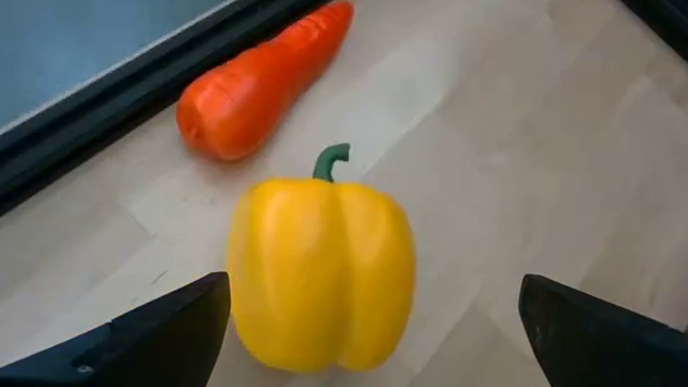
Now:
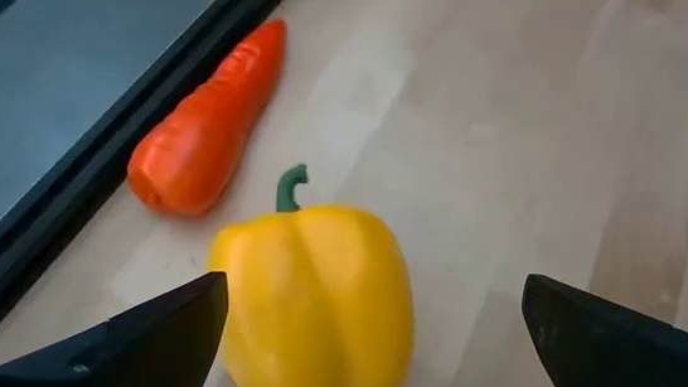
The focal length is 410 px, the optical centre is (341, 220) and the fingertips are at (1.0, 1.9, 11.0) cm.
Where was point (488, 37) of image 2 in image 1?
[530, 77]
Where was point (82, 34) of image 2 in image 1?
out of view
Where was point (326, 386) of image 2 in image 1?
[321, 346]
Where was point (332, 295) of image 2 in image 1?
[353, 264]
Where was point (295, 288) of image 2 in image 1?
[322, 250]
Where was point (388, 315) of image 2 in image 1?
[393, 299]
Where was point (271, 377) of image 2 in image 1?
[277, 324]
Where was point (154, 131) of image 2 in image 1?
[214, 70]
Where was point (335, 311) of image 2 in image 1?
[352, 281]
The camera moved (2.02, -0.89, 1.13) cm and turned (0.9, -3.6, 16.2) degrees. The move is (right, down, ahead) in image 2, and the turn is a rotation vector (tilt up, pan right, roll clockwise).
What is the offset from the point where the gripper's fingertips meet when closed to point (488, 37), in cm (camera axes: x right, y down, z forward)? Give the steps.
Match in image 1: (530, 77)
Lens distortion: small
With the camera's turn undone = (530, 77) rotated by (-0.9, 3.6, -16.2) degrees = (512, 29)
Disparity in x = 512 - 488 = 24 px
Pixels from centre = 512 - 341 = 171 px
Depth = (focal length * move right - pixels from centre * move ahead) / disparity = (410 * 2.02 - 171 * 1.13) / 24 = (828.2 - 193.23) / 24 = 634.97 / 24 = 26.5 cm
Right of the camera: about 9.6 cm
Down from the camera: about -12.0 cm
Offset = (right, down, depth) - fingertips = (9.6, -12.0, 26.5) - (1.0, 1.9, 11.0) = (8.6, -13.9, 15.5) cm
Would closing now pinch that exact spot? no
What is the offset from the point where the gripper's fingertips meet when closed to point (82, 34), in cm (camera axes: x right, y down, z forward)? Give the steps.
Match in image 1: out of view, so can't triangulate
Depth by eye: about 23.8 cm
Right of the camera: about -15.3 cm
Down from the camera: about -11.0 cm
Offset = (right, down, depth) - fingertips = (-15.3, -11.0, 23.8) - (1.0, 1.9, 11.0) = (-16.3, -12.9, 12.8) cm
Would closing now pinch that exact spot? no
